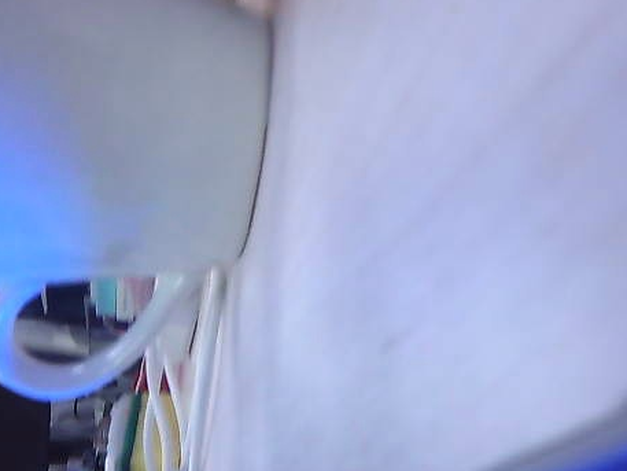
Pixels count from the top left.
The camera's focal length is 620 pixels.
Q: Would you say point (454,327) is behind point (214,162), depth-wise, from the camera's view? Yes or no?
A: No
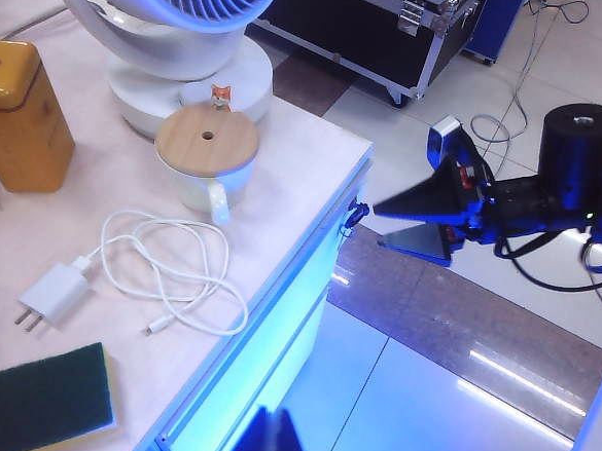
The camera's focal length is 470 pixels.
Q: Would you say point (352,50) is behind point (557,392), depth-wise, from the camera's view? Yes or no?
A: Yes
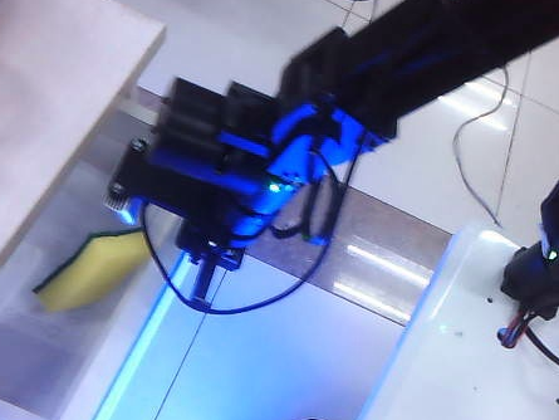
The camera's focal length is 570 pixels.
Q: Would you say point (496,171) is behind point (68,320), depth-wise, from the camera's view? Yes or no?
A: Yes
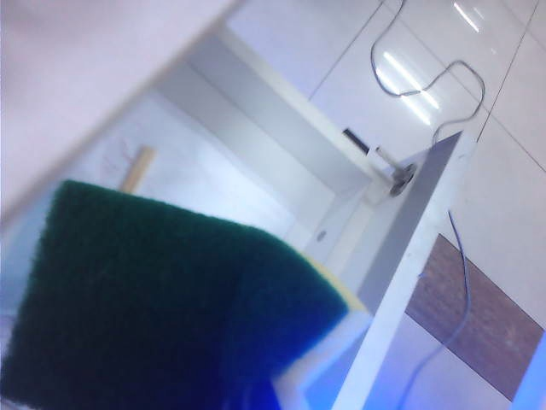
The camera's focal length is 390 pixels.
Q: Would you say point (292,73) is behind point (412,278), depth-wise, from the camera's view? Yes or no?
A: Yes
